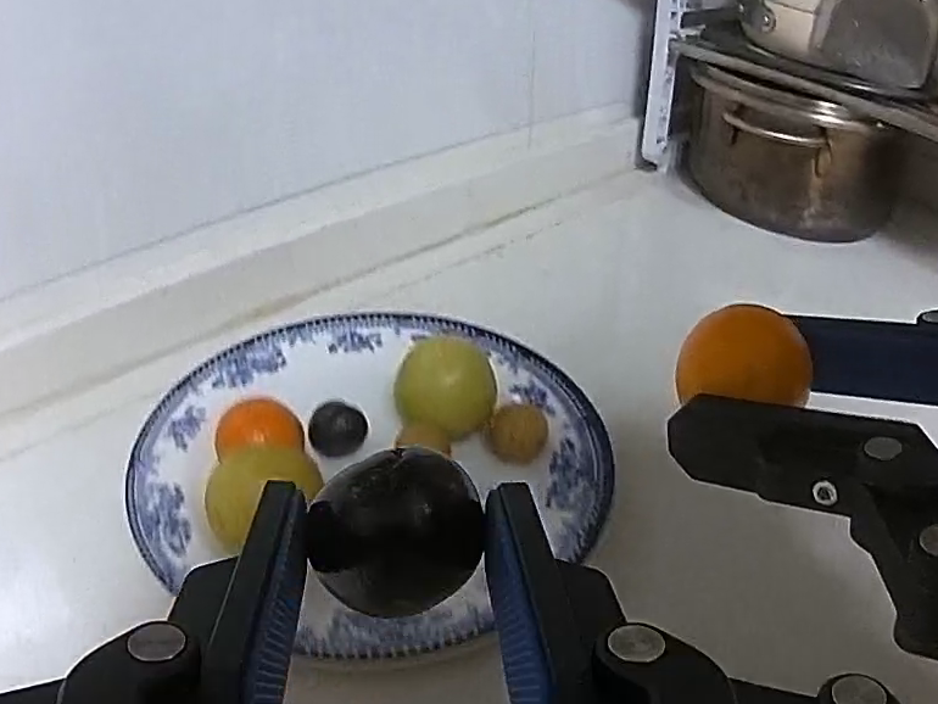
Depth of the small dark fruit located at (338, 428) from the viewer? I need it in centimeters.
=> About 33.2 cm from the camera.
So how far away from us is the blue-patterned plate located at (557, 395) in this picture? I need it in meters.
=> About 0.359 m.
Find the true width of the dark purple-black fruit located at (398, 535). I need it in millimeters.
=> 29 mm
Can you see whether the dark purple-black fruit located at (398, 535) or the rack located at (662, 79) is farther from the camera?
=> The rack is the farther one.
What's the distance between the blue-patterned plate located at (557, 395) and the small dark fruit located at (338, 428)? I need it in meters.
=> My estimate is 0.109 m.
